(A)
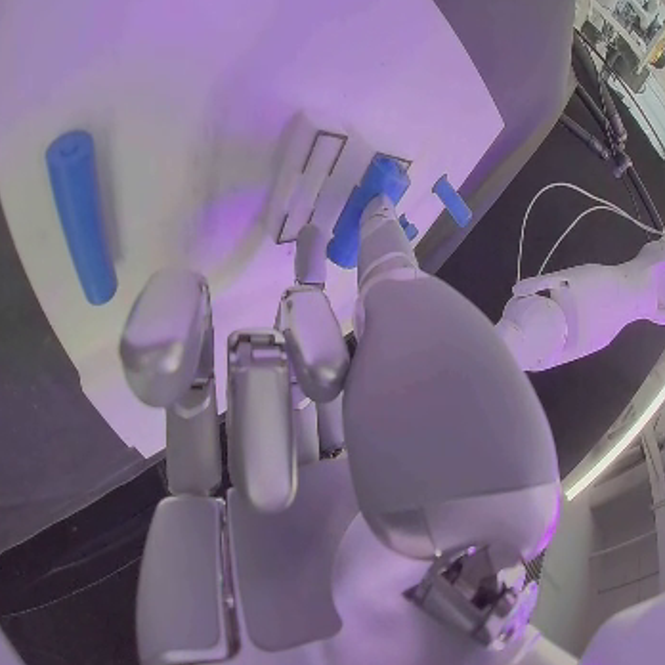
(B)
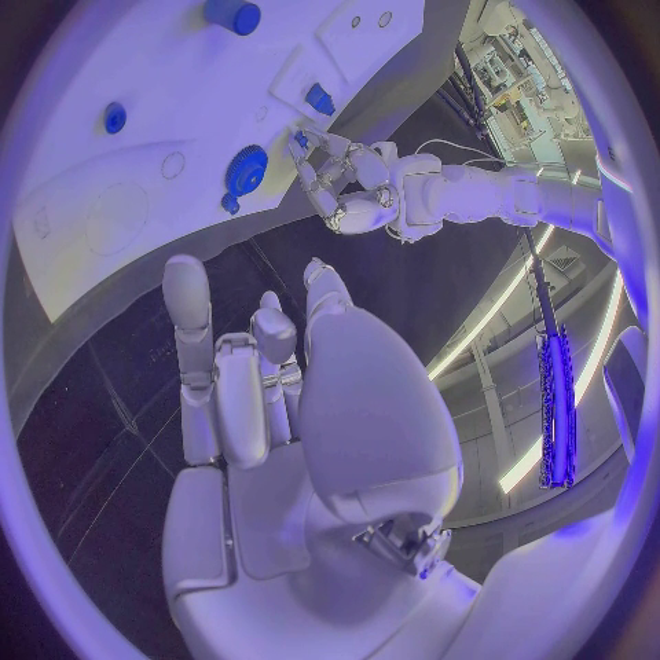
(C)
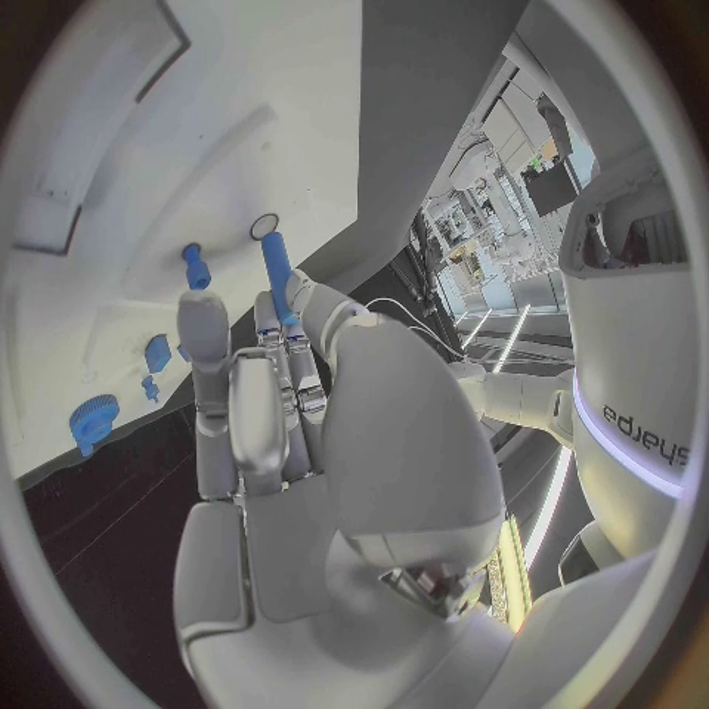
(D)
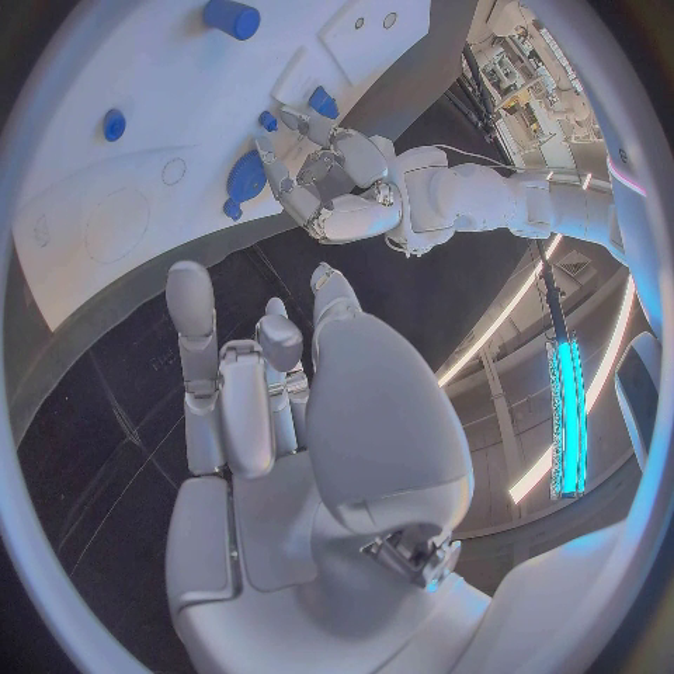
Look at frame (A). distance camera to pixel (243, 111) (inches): 3
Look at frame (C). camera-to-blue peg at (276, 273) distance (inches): 5
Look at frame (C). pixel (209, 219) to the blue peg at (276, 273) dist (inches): 2
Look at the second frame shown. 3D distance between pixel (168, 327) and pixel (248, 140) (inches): 26
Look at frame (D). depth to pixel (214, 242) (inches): 10
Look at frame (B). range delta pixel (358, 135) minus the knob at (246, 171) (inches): 7
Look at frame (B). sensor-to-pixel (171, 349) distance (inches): 22
